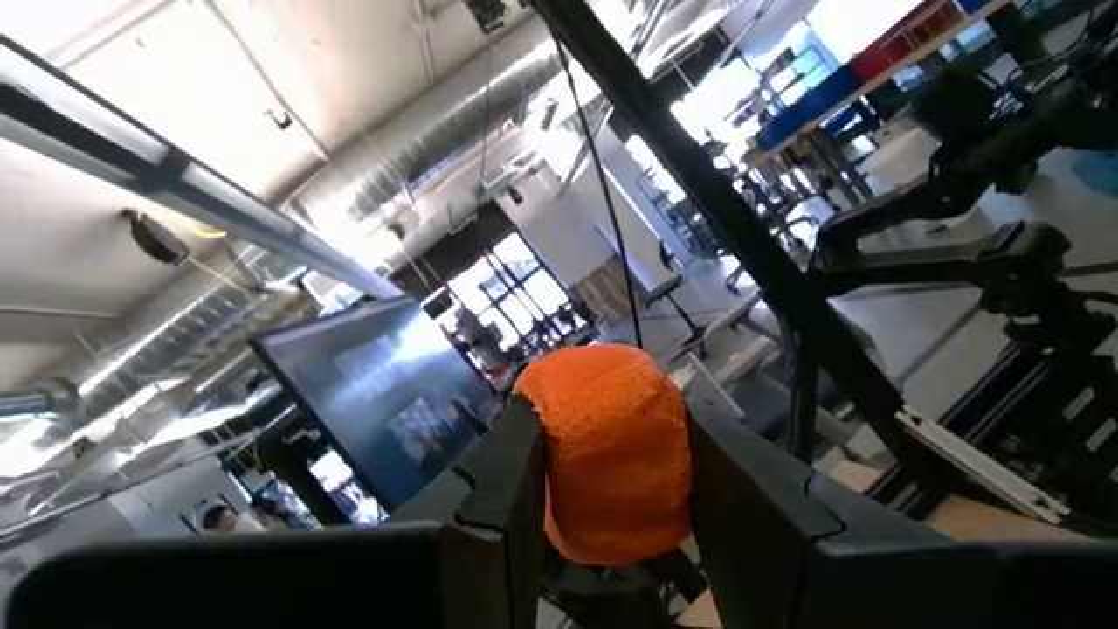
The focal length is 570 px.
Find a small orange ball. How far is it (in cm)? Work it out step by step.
Position in the image: (601, 449)
Edges: (588, 346), (636, 561)
Size in the image = √((636 - 588)² + (561 - 346)²) = 220 px
Real size ≈ 3.9 cm
Depth = focal length × real size / size in the image = 570 × 3.9 / 220 = 10.1 cm
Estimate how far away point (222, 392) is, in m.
4.889
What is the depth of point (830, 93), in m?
3.872
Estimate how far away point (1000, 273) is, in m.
0.630
